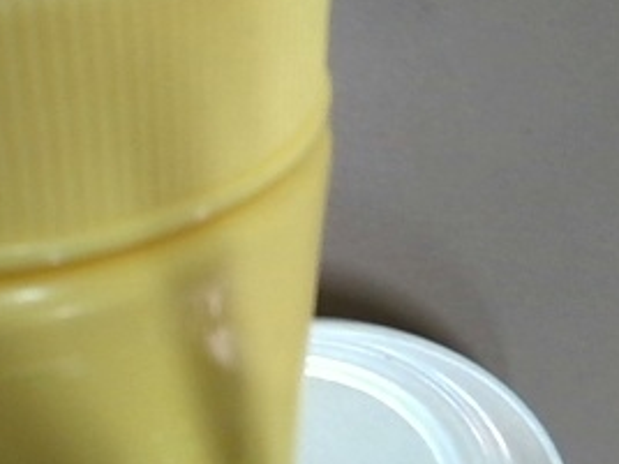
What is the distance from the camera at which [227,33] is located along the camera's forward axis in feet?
0.260

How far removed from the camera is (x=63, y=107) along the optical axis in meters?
0.070

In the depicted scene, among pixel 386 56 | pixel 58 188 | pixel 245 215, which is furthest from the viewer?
pixel 386 56

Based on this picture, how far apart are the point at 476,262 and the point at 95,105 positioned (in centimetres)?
21.6

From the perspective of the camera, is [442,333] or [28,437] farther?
[442,333]

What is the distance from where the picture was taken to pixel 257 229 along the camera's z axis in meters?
0.102

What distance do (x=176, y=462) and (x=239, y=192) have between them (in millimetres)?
28

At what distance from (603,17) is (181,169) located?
211 millimetres

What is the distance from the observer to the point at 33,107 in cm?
6.9

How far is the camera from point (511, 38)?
0.254 metres

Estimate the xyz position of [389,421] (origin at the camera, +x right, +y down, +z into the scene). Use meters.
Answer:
(0.023, 0.057, 0.281)

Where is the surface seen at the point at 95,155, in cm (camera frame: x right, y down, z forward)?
(-1.8, -0.6, 7.3)

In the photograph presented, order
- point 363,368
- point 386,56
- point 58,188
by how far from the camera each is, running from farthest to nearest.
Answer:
1. point 363,368
2. point 386,56
3. point 58,188

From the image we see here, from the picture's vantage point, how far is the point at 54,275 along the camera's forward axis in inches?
2.93

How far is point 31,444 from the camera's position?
78 millimetres

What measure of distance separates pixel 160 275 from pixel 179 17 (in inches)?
0.90

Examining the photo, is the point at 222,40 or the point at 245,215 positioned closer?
the point at 222,40

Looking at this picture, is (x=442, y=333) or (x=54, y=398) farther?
(x=442, y=333)

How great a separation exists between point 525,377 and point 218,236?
0.750ft

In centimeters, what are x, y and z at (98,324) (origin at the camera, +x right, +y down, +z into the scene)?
(-1.9, 0.8, 7.7)

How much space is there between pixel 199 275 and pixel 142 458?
0.059 ft

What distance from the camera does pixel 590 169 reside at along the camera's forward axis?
0.278 m

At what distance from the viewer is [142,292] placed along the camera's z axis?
0.259ft
